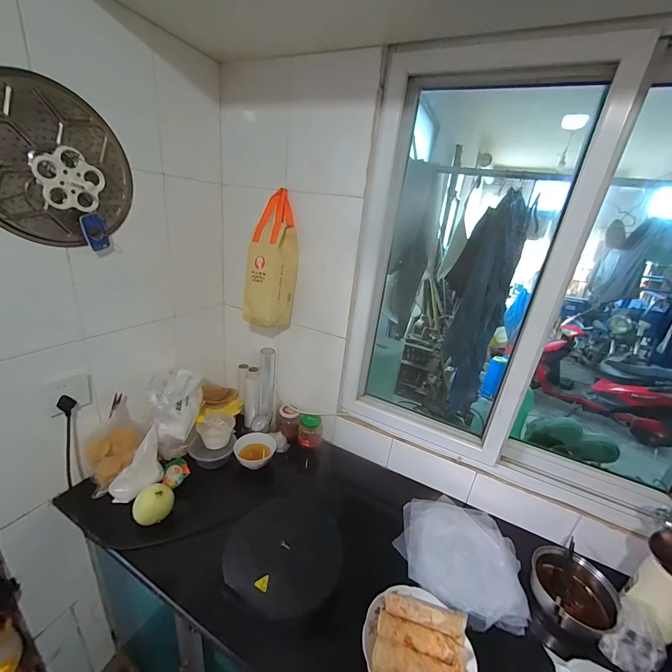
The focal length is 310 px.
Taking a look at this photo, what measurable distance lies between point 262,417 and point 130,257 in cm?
66.7

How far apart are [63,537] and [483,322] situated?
175.1 cm

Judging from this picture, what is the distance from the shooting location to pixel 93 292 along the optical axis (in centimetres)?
79.7

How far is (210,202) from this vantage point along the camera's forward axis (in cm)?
103.0

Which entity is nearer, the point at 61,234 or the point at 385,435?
the point at 61,234

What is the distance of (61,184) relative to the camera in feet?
2.117

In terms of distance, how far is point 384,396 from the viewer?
115.3cm

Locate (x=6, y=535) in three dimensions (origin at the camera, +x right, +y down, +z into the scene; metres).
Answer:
(-0.819, 0.497, 0.773)

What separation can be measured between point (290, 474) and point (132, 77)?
120.0cm

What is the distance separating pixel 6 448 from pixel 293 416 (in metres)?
0.720

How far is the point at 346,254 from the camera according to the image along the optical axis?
3.610 ft

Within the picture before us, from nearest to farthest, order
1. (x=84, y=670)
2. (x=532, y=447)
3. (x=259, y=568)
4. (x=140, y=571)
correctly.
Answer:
(x=259, y=568) → (x=140, y=571) → (x=532, y=447) → (x=84, y=670)

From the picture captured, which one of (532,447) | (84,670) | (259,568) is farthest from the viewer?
(84,670)

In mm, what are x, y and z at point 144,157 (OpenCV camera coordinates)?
(-500, -466, 808)

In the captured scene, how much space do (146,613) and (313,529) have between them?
1.104m

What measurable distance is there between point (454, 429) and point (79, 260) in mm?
1096

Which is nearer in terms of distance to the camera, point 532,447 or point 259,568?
point 259,568

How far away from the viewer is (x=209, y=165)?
3.247 ft

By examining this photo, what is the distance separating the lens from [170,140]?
863 millimetres

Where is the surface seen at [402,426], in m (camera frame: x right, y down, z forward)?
(0.214, 0.293, 1.006)

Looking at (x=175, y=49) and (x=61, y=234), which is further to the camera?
(x=175, y=49)

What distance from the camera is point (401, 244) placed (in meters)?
1.611

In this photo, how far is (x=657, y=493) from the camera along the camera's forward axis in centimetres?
77.1
